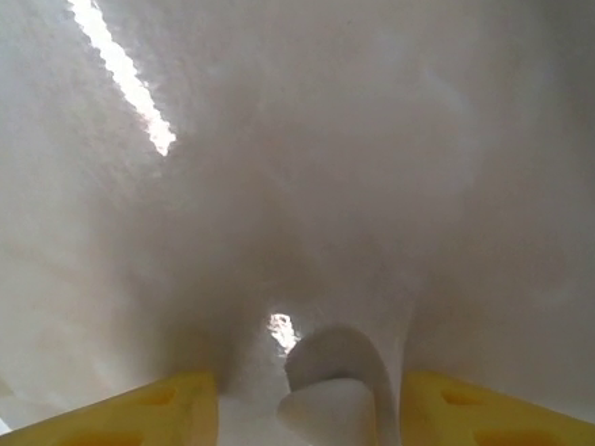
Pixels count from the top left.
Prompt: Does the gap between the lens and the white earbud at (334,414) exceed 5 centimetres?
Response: yes

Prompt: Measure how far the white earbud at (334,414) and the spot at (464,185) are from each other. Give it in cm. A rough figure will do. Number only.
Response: 5

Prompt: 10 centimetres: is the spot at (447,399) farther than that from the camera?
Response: no

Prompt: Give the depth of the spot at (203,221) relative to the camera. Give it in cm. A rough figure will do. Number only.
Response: 9

